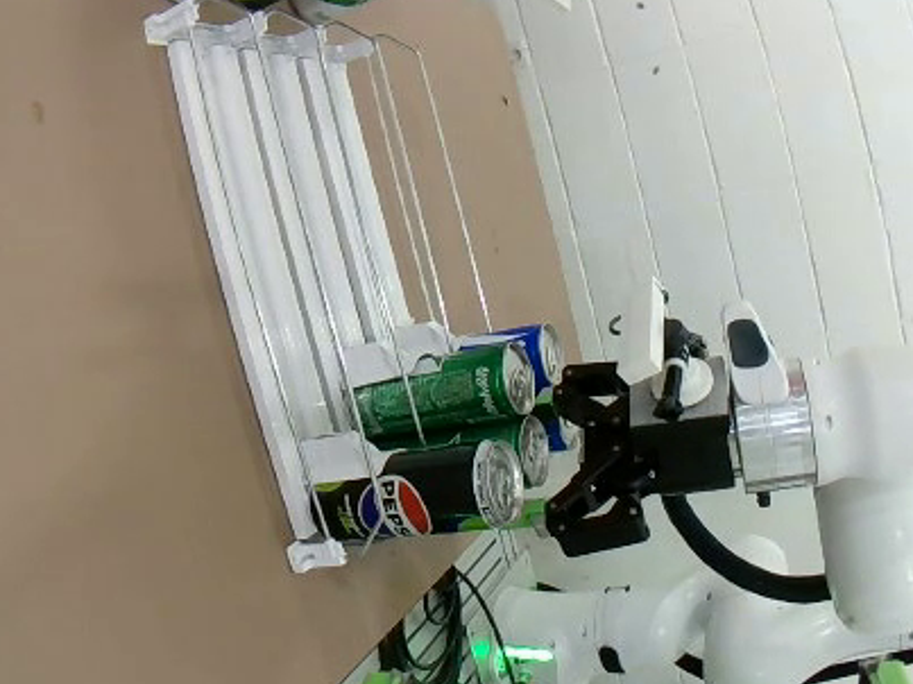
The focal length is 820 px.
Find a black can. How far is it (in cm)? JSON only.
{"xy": [449, 488], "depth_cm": 48.9}
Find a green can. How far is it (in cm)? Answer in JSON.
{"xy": [479, 386], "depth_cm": 54.3}
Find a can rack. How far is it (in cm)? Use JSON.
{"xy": [277, 130], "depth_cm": 55.3}
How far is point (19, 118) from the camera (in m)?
0.356
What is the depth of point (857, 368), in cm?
49.8
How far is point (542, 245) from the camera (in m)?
1.060
